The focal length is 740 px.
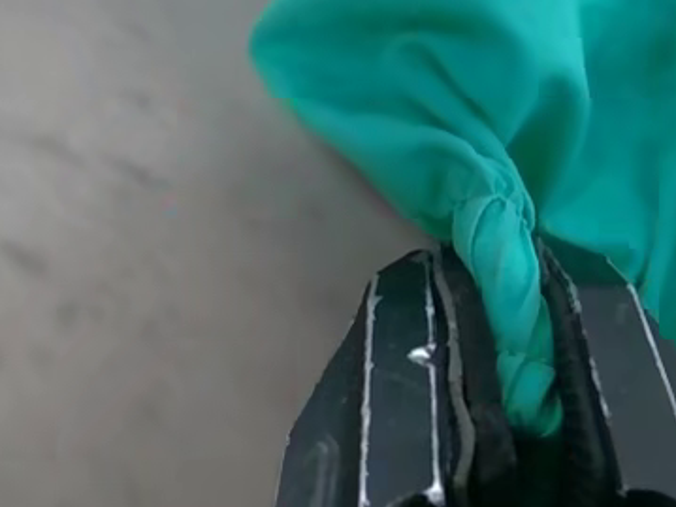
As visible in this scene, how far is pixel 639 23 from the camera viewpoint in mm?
96

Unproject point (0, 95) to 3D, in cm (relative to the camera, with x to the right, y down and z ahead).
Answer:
(-4.7, -2.2, 10.6)

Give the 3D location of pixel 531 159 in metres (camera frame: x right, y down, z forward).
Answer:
(0.024, -0.012, 0.090)

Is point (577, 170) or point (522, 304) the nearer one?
point (522, 304)

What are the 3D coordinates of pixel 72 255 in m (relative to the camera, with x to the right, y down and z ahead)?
(-0.035, 0.000, 0.102)

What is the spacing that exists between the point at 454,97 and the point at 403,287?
26 mm

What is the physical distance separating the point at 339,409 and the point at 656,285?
5.1 cm

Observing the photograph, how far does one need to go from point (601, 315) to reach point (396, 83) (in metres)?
0.04

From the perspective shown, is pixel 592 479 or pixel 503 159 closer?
pixel 592 479

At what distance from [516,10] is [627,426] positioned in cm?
5.0

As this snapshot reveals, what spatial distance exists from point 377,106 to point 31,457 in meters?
0.06

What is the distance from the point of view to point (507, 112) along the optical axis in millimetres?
86

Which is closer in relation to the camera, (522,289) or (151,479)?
(522,289)

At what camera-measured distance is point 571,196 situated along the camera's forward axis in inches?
3.78

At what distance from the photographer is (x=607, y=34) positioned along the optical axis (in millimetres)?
96

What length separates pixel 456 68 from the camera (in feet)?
0.28

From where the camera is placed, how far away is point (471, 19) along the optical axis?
0.280ft

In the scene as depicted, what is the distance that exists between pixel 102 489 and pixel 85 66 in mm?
57

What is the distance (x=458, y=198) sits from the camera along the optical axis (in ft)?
0.27

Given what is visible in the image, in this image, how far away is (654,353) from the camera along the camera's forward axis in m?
0.07

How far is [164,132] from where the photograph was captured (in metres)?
0.10
